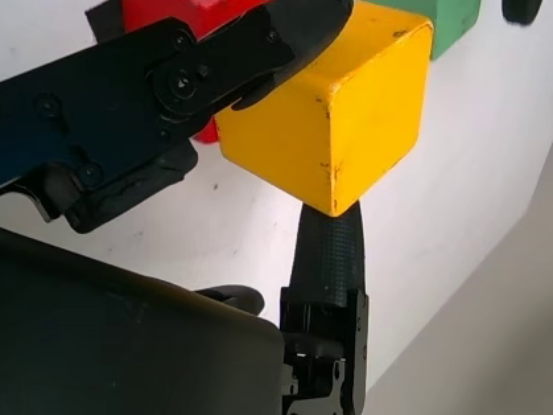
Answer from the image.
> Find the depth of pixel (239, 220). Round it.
About 30 centimeters.
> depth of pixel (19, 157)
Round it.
About 7 centimeters.
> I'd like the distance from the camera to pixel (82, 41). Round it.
About 17 centimeters.
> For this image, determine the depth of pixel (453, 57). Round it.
About 42 centimeters.
